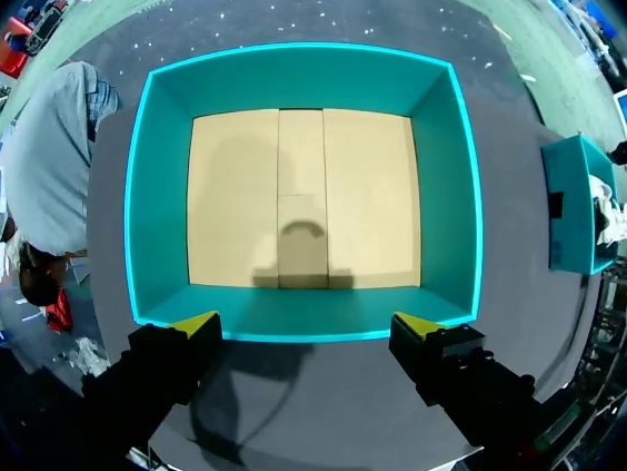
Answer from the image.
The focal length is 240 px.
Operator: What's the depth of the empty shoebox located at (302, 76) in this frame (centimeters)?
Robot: About 24.1cm.
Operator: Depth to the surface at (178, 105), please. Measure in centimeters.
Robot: Approximately 26.1cm.
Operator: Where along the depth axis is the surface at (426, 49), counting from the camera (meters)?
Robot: That's 0.321m.
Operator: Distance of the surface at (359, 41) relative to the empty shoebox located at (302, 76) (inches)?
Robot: Around 8.1in, point to point.
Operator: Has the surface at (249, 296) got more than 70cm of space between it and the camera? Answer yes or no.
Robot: no
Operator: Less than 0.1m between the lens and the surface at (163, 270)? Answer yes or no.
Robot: no
